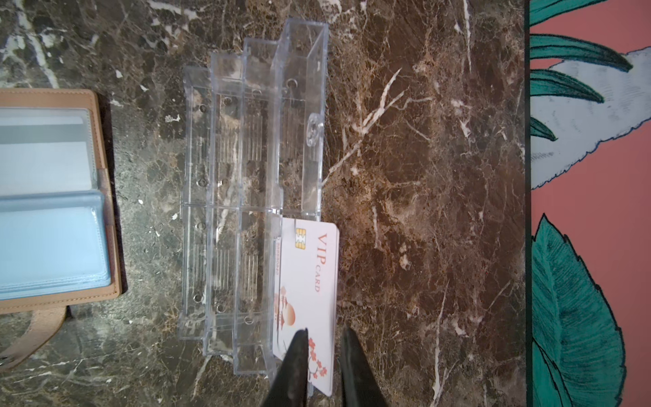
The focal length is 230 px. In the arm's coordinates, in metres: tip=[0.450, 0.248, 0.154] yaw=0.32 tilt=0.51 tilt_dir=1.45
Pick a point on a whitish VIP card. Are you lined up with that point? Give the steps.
Whitish VIP card: at (306, 270)
Where the gripper would land: (305, 305)
Gap right in the image: about 0.002 m
Gap up in the image: about 0.017 m
Image right, in the arm's axes = (cos(yaw), sin(yaw)) = (cos(0.32), sin(0.32)) = (0.949, 0.315)
Image up, in the arm's axes = (-sin(yaw), cos(yaw)) = (-0.315, 0.949)
Move = gap right * image right + gap up * image up = 0.002 * (0.949, 0.315) + 0.017 * (-0.315, 0.949) = (-0.003, 0.017) m
Goal = tip + move = (0.450, 0.248) + (-0.003, 0.017) = (0.447, 0.265) m
Distance to move = sqrt((-0.003)^2 + 0.017^2) = 0.017 m
Lined up (within 0.02 m)? 0.017 < 0.02, so yes
